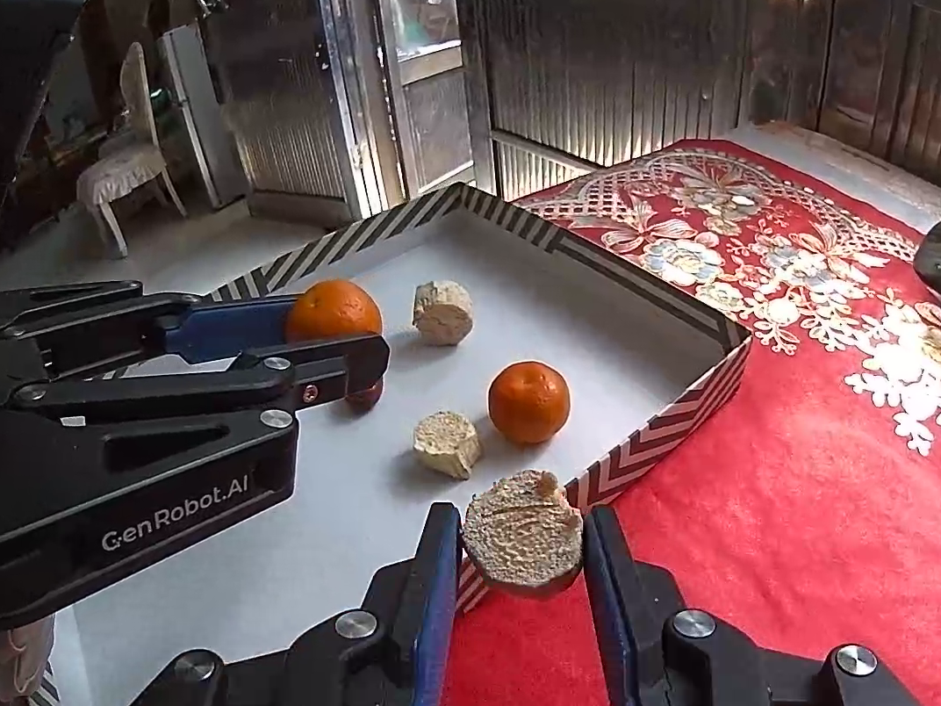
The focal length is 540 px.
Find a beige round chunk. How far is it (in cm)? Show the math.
Pixel: (441, 302)
Edges: (442, 281), (442, 345)
Apparent span = 345 - 281 = 64 px
Actual span ≈ 3.2 cm
Distance = focal length × actual span / apparent span = 540 × 3.2 / 64 = 27.0 cm
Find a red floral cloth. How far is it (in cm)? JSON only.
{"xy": [880, 492], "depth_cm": 19.5}
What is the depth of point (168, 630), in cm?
17.0
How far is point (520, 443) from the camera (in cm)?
22.3
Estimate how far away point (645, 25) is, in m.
0.674
